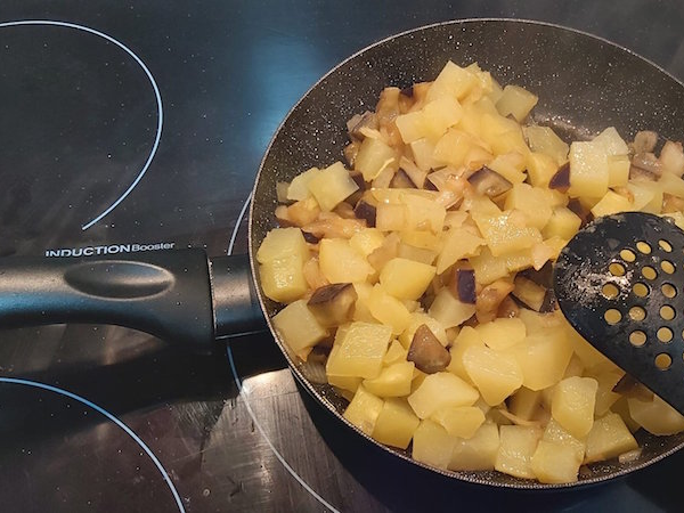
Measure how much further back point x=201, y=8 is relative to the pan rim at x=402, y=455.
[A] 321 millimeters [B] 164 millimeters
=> B
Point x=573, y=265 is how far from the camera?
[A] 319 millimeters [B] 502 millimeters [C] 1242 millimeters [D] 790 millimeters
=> B
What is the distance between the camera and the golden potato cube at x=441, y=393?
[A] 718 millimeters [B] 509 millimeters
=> B
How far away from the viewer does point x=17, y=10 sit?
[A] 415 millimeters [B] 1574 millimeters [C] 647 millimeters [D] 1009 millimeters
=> C
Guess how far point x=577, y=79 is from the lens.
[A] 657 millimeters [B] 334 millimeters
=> A
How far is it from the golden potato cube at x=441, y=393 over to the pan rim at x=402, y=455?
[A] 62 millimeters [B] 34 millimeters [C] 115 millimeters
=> B
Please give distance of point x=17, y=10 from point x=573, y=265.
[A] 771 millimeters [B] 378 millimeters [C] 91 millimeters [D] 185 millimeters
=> B
